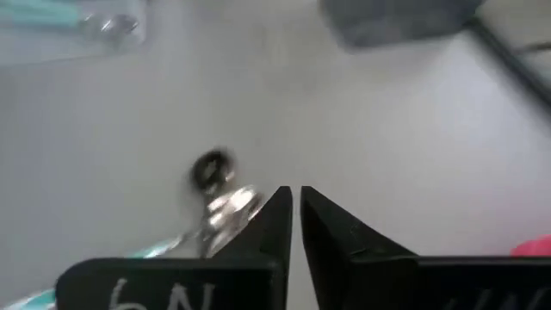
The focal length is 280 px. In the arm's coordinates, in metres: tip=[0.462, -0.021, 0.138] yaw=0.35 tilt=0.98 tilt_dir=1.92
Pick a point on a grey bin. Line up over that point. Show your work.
Grey bin: pixel (372, 22)
Where the gripper would land: (288, 275)
Offset right in the picture ~ 0.109 m
Offset up in the picture ~ 0.272 m
Picture right, in the arm's axes = (cos(yaw), sin(yaw)) = (cos(0.35), sin(0.35)) = (0.939, 0.343)
Picture up, in the arm's axes = (-sin(yaw), cos(yaw)) = (-0.343, 0.939)
Move = offset right * picture right + offset up * picture up = 0.109 * (0.939, 0.343) + 0.272 * (-0.343, 0.939) = (0.009, 0.293) m
New position = tip + move = (0.462, -0.021) + (0.009, 0.293) = (0.471, 0.272) m
Length of the move = sqrt(0.009**2 + 0.293**2) = 0.293 m
Already lined up (within 0.02 m)? 0.293 >= 0.02, so no
